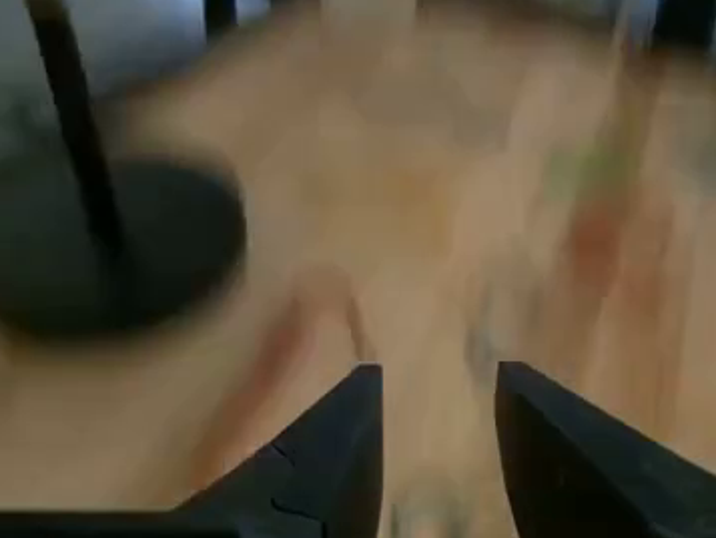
<question>Tell me how far it is between the surface at x=233, y=213 and the surface at x=710, y=296. I need it in millimetres.</question>
<answer>284</answer>
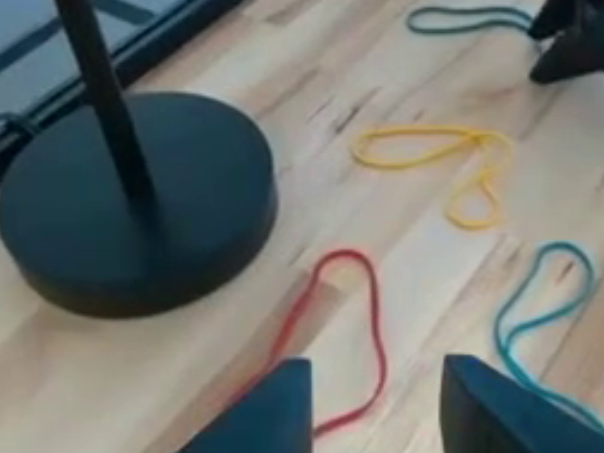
<question>Tell me how far it is between the surface at x=360, y=159 and the surface at x=41, y=413. I need it in millimetres.</question>
<answer>226</answer>
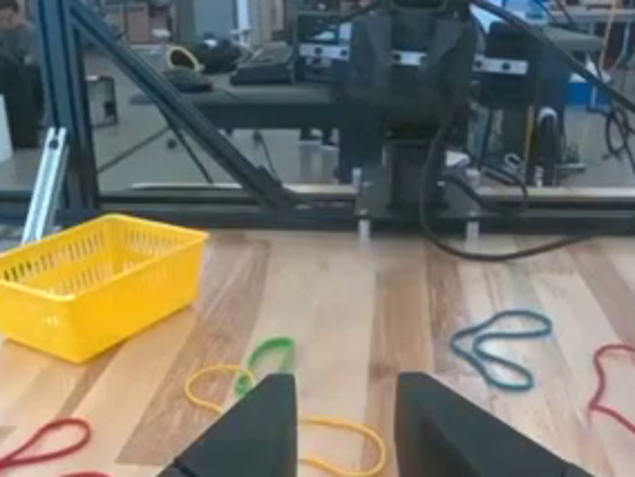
<question>Tell me how far it is between the surface at x=54, y=372 and the surface at x=624, y=198. I need it in millimetres.</question>
<answer>604</answer>
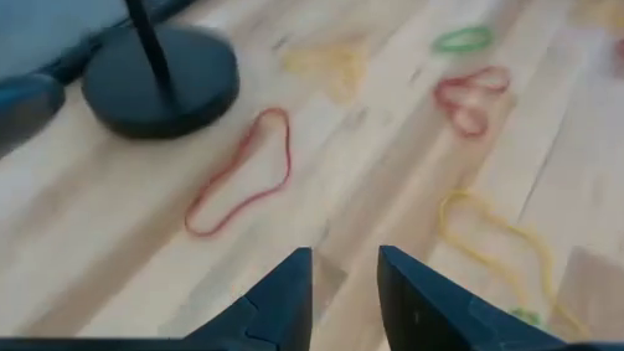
<question>Tell me how far it is between the surface at x=427, y=181 and the surface at x=519, y=248. I need it in millimetres.</question>
<answer>89</answer>
